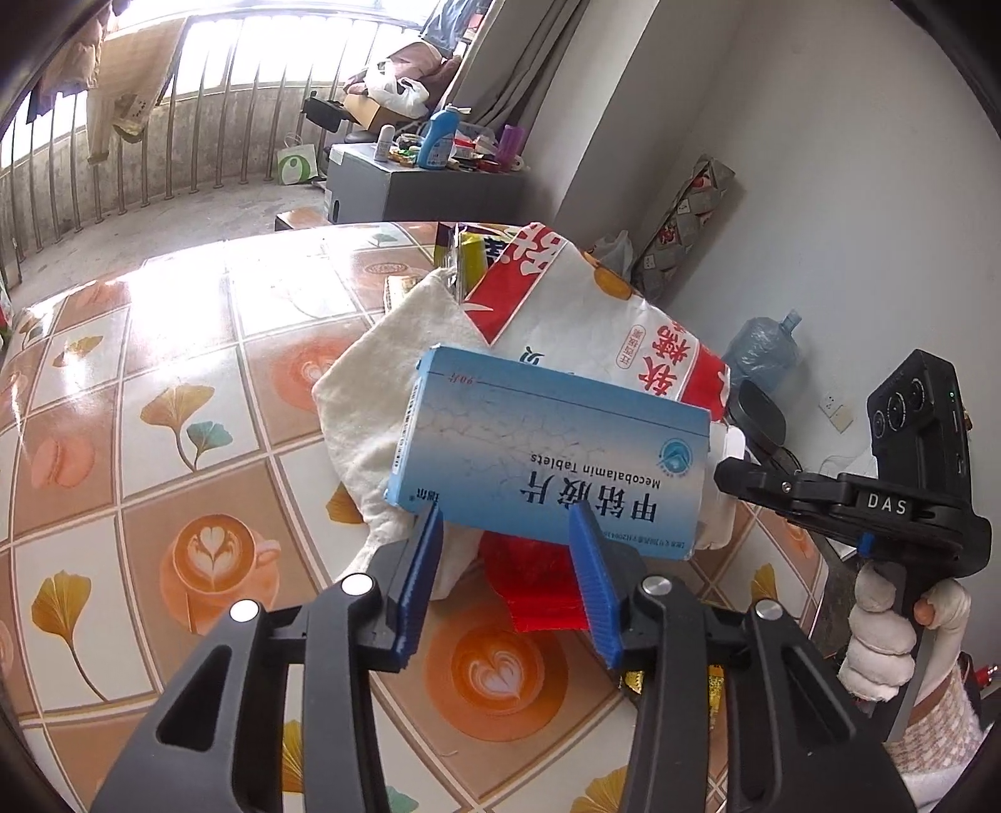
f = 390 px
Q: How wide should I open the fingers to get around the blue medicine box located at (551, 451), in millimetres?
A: 71 mm.
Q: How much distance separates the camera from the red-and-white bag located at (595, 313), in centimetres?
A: 22.8 cm.
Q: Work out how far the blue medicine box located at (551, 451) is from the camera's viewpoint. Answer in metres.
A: 0.155 m.
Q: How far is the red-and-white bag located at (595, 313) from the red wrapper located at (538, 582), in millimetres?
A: 159 mm.
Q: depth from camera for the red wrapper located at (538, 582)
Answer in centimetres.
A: 17.5 cm.
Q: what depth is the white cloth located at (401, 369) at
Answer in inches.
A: 7.4 in.
